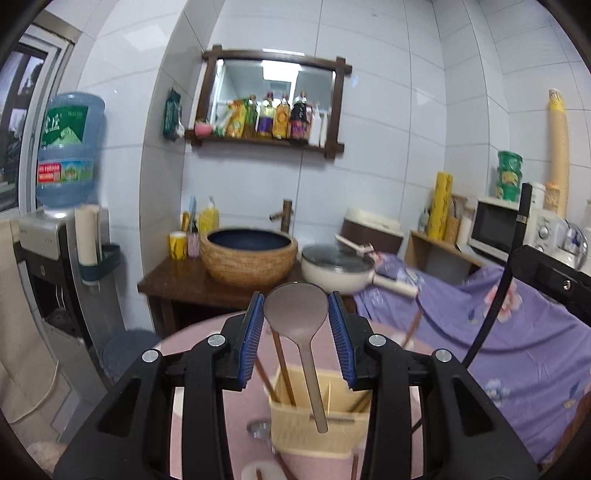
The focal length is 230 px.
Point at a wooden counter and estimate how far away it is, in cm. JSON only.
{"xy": [177, 280], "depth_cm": 75.4}
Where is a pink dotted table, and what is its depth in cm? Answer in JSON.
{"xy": [238, 407], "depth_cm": 31.9}
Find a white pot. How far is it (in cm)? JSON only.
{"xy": [337, 276], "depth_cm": 74.8}
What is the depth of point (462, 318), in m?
0.627
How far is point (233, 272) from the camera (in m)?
0.732
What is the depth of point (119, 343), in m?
0.635
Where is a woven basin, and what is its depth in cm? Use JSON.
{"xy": [249, 254], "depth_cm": 71.6}
